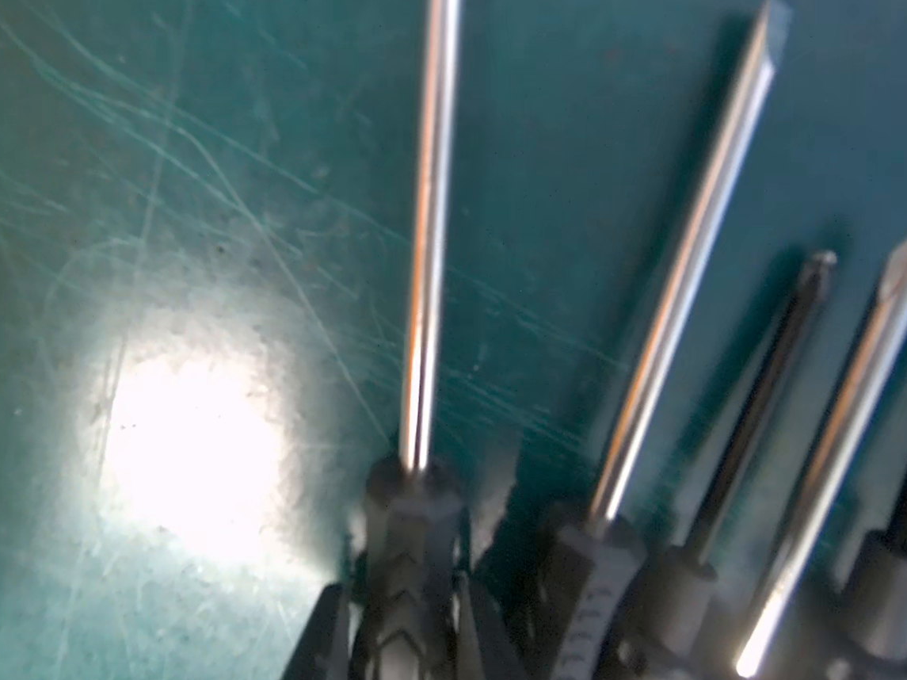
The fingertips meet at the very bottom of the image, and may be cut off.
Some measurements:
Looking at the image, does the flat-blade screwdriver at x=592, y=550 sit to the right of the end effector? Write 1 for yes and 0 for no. 1
